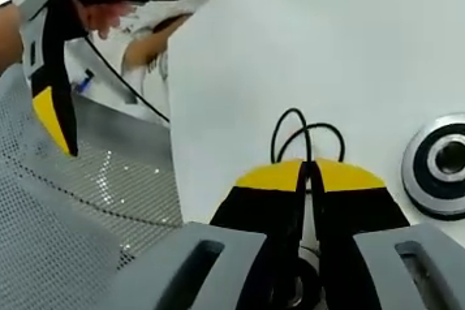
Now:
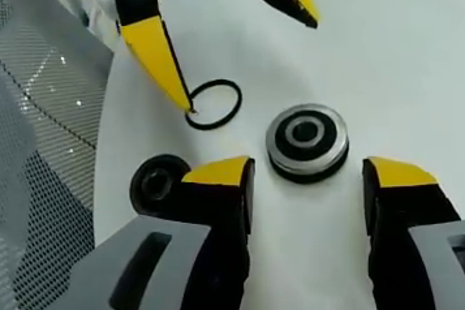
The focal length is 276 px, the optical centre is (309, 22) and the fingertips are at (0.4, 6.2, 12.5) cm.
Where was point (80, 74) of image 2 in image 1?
[145, 167]
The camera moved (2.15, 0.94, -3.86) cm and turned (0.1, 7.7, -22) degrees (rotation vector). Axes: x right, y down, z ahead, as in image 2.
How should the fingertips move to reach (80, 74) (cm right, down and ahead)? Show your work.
Match in image 1: (145, 167)
Lens distortion: too large to triangulate
Estimated depth ≈ 20.8 cm
Right of the camera ≈ -23.6 cm
Down from the camera ≈ 5.4 cm
From the fingertips = (right, down, depth) − fingertips = (-23.6, 5.4, 20.8) − (0.4, 6.2, 12.5) = (-24.0, -0.8, 8.3) cm
Between the fingers? no
